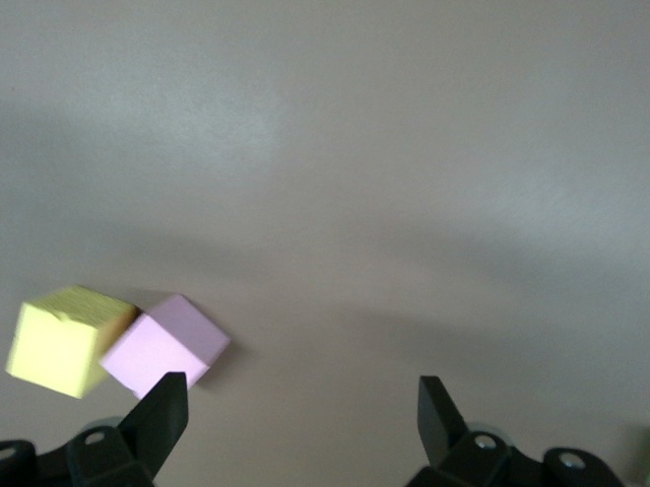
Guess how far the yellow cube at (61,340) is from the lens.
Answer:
approx. 12.0 inches
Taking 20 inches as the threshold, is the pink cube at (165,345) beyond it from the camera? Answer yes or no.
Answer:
no
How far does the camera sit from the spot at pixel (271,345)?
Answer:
approx. 14.2 inches
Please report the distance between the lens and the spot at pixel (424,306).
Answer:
approx. 13.8 inches
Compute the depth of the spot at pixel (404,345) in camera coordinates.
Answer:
approx. 14.0 inches
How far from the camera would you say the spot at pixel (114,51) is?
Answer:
approx. 12.7 inches
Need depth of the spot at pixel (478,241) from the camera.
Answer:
approx. 13.3 inches
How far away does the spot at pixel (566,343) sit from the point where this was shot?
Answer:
approx. 13.8 inches
